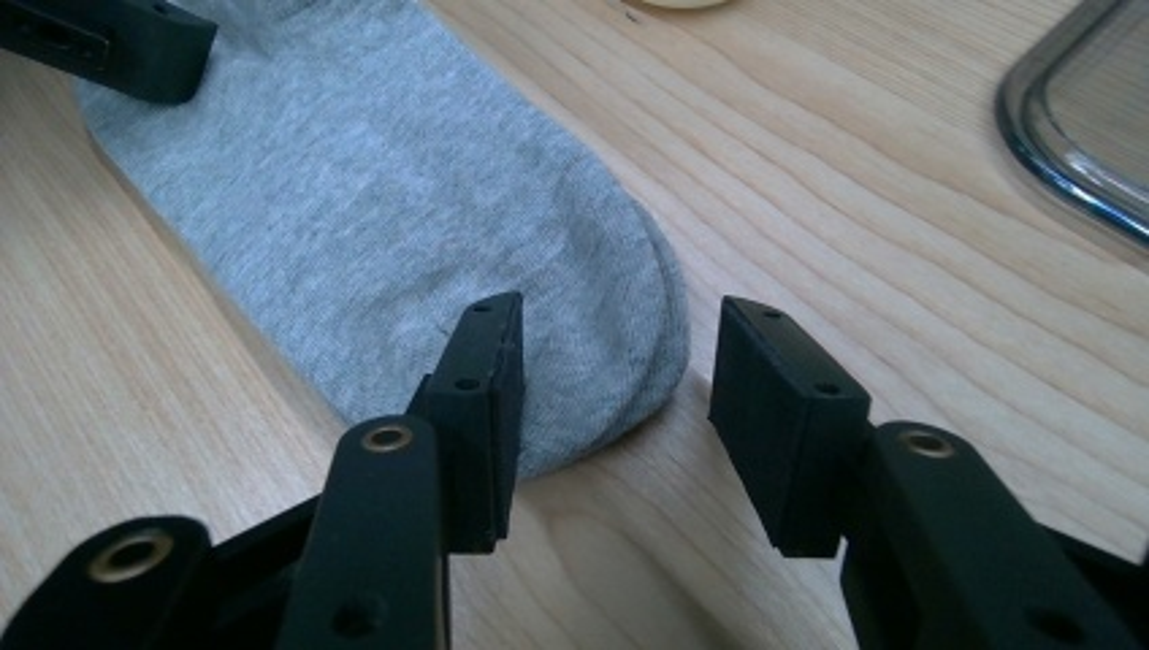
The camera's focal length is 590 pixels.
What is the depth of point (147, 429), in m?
0.11
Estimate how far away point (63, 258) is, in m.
0.13
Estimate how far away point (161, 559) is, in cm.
5.2
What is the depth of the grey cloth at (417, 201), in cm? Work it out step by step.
Real size ≈ 6.7 cm
Edges: (268, 335), (527, 104)
Size in pixels = √((527 - 268)² + (335 - 104)²) = 347 px
Depth = focal length × real size / size in pixels = 590 × 6.7 / 347 = 11.4 cm
